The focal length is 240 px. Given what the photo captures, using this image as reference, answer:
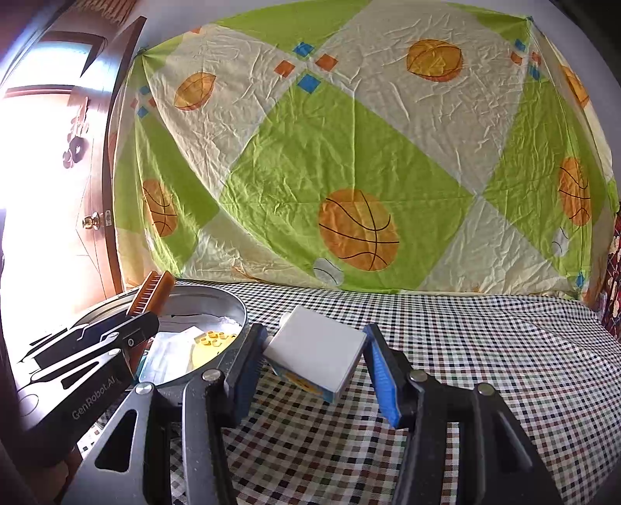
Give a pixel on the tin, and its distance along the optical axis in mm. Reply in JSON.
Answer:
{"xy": [233, 311], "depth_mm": 328}

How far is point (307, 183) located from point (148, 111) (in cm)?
57.4

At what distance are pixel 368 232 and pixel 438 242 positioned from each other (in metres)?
0.14

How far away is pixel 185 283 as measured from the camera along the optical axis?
22.30 inches

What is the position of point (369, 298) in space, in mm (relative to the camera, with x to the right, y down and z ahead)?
(111, 61, 457)

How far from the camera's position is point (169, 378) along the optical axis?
0.642 feet

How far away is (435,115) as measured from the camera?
336 millimetres

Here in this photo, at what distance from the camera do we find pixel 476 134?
324 mm

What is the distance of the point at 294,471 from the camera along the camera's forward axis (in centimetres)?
13.3

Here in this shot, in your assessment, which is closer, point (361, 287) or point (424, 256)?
point (424, 256)

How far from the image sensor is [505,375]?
19.7cm

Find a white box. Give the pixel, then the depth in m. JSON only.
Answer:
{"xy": [318, 348], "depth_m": 0.100}

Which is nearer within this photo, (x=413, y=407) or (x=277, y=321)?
(x=413, y=407)

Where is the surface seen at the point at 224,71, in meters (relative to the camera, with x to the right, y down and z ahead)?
(-0.209, -0.465, 0.392)

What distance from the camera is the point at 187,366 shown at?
212 mm

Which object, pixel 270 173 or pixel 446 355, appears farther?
pixel 270 173

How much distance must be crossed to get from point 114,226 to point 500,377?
958 mm

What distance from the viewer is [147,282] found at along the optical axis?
0.17 m

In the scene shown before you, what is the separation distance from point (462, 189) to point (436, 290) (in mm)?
211
